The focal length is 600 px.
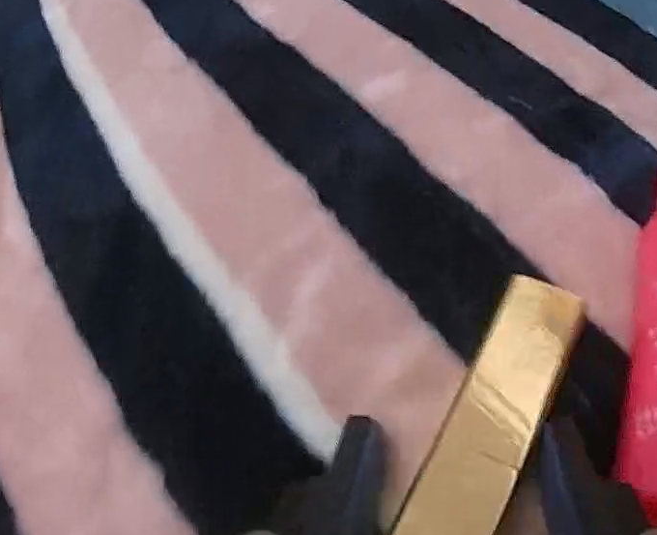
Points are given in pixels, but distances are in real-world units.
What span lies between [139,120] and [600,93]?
155mm

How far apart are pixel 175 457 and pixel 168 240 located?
0.191ft

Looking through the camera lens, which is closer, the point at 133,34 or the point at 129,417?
the point at 129,417

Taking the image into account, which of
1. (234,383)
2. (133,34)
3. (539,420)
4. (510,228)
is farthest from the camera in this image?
(133,34)

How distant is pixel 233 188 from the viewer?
163 mm

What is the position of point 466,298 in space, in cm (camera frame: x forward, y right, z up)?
(14.0, 3.3, -0.7)

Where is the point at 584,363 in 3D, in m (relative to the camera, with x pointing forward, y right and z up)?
(0.128, 0.059, -0.023)

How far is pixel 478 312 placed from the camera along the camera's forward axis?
0.138m

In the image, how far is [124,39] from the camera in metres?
0.212

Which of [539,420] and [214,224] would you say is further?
[214,224]

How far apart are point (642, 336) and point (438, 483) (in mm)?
54

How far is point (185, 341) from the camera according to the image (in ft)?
0.449

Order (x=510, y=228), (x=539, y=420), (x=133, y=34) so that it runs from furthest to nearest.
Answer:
(x=133, y=34) → (x=510, y=228) → (x=539, y=420)

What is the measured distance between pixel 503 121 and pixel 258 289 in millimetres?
93

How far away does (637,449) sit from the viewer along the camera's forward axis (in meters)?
0.097

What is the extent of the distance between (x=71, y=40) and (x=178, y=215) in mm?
119

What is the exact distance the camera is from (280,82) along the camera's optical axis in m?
0.189

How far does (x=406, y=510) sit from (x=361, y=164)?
9.7cm

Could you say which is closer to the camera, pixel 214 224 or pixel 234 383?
pixel 234 383

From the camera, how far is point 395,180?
0.531 ft

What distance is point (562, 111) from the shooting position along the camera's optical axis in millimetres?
178

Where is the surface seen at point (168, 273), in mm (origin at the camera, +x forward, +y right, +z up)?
(148, -41, -1)

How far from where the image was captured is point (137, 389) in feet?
0.427
